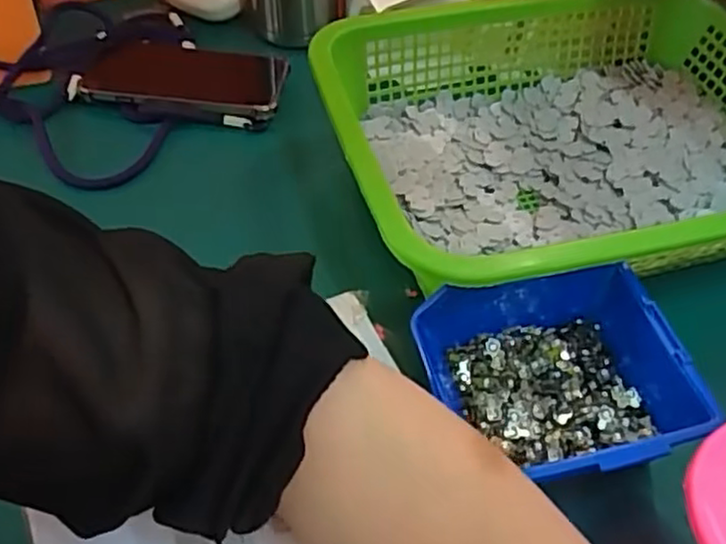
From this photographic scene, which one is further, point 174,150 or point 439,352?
point 174,150

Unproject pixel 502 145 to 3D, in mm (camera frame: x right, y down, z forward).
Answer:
(113, -102, 563)

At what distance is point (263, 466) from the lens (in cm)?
25.6

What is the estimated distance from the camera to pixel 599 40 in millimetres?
589

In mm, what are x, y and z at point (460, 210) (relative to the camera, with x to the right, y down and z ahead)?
(72, -45, 512)

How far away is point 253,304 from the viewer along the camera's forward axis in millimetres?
262

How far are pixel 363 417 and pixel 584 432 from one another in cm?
18.7

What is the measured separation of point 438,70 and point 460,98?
0.031m

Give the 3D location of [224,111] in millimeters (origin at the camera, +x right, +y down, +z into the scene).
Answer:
(-111, -130, 570)

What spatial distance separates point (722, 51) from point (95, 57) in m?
0.527

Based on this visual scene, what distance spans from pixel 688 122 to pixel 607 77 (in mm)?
77

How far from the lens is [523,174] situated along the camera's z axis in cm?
54.6

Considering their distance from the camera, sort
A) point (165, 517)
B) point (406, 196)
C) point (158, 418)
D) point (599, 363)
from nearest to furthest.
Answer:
point (158, 418), point (165, 517), point (599, 363), point (406, 196)

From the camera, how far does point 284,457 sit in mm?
259

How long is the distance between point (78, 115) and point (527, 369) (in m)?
0.414

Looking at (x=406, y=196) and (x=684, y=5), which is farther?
(x=684, y=5)

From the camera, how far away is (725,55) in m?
0.559

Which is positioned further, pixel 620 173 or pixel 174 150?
pixel 174 150

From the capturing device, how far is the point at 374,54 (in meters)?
0.543

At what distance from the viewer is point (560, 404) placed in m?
0.407

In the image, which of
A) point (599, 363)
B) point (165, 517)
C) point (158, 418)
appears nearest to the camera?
point (158, 418)

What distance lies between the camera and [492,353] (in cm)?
43.0

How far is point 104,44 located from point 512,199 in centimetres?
38.2
